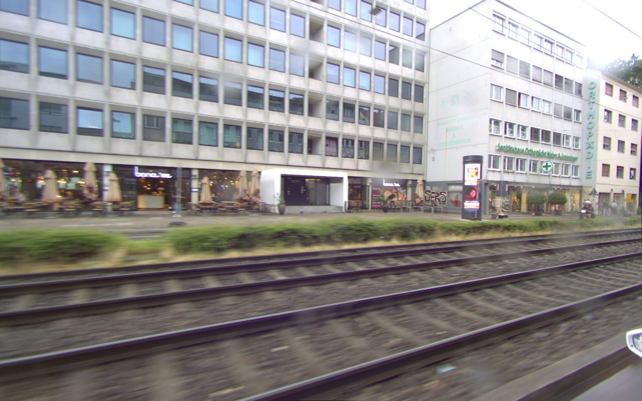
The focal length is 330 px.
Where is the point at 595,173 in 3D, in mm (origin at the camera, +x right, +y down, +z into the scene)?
(33253, -3437, 40303)

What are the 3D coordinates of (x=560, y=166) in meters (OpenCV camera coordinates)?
(28.19, -4.13, 39.22)

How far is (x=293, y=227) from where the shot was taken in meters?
8.96

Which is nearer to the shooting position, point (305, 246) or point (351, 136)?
point (305, 246)

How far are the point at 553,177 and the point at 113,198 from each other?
43487 millimetres

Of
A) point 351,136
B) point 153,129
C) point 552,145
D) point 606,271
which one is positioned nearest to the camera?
point 606,271

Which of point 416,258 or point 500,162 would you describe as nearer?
point 416,258

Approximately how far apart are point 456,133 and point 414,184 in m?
7.26

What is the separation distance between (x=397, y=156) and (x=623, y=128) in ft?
111

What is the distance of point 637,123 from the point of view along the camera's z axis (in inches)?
1845

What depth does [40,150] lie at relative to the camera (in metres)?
20.4

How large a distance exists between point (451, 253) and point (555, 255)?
287 centimetres

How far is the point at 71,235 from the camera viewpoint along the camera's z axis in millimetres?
6614

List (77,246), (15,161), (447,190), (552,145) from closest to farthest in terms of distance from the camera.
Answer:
(77,246), (15,161), (447,190), (552,145)

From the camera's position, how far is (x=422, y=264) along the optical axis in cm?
748

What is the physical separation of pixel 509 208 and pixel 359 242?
2986cm

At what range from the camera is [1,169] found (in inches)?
731

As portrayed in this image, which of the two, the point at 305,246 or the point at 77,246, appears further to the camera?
the point at 305,246

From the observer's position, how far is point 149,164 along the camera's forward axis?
77.8 feet

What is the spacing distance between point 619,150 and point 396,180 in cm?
3257

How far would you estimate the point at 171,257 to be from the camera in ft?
24.3

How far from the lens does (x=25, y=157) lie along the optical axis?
20143mm

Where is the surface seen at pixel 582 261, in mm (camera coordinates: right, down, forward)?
(6519, 1405, 8266)
